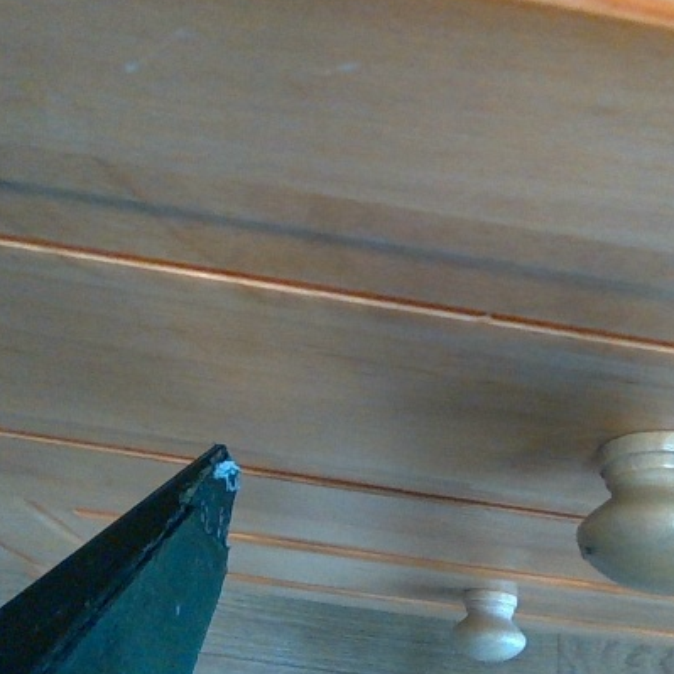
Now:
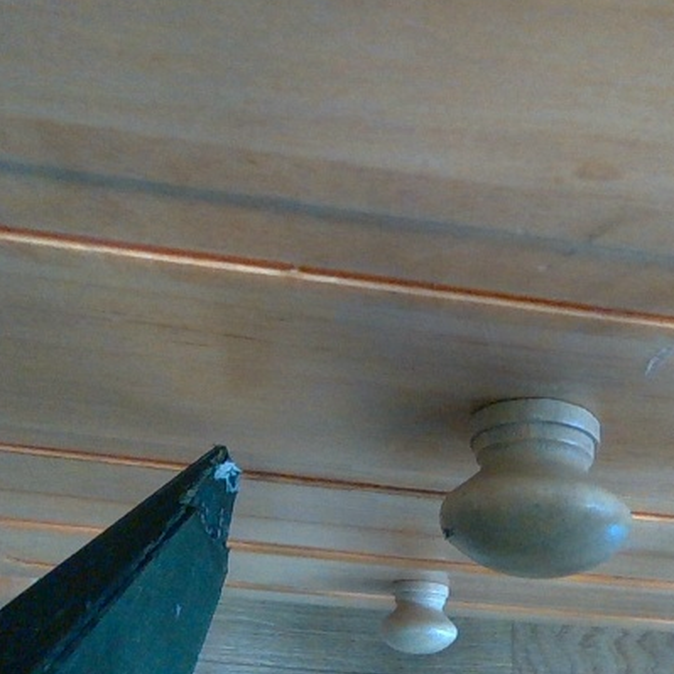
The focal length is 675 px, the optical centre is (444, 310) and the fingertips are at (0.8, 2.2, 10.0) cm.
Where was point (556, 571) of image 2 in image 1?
out of view
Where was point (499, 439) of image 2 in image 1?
[633, 466]
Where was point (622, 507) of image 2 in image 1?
out of view
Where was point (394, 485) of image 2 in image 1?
[504, 503]
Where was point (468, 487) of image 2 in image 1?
[607, 510]
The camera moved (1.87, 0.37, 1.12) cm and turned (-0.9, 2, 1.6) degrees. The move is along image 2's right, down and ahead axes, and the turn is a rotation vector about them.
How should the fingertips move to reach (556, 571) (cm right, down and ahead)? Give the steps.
Same point in image 1: out of view, so can't triangulate
Depth ≈ 8.9 cm
Right of the camera = (x − centre x) × depth / focal length = (556 − 444) × 8.9 / 675 = 1.5 cm
Down from the camera = (y − centre y) × depth / focal length = (571 − 310) × 8.9 / 675 = 3.4 cm
Offset = (right, down, depth) − fingertips = (1.5, 3.4, 8.9) − (0.8, 2.2, 10.0) = (0.7, 1.2, -1.1) cm
Between the fingers? yes
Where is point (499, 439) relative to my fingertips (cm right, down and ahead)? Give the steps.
Same point in image 1: (633, 466)
Lens distortion: small
Without the rotation = (633, 466) rotated by (0.9, -2, -1.6) degrees = (611, 449)
Shift in x = 611 − 499 = 112 px
Pixels from centre = 611 − 444 = 167 px
Depth = (focal length × move right − pixels from centre × move ahead) / shift = (675 × 1.87 − 167 × 1.12) / 112 = (1262.25 − 187.04) / 112 = 1075.21 / 112 = 9.6 cm
Right of the camera = (x − centre x) × depth / focal length = (499 − 444) × 9.6 / 675 = 0.8 cm
Down from the camera = (y − centre y) × depth / focal length = (439 − 310) × 9.6 / 675 = 1.8 cm
Offset = (right, down, depth) − fingertips = (0.8, 1.8, 9.6) − (0.8, 2.2, 10.0) = (0.0, -0.4, -0.4) cm
Between the fingers? yes
